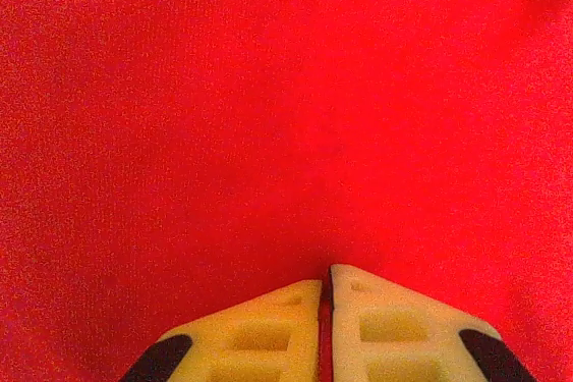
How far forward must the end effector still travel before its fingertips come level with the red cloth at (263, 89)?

0.017 m

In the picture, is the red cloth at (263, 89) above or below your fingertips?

Above

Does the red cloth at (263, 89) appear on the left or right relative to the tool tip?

Left

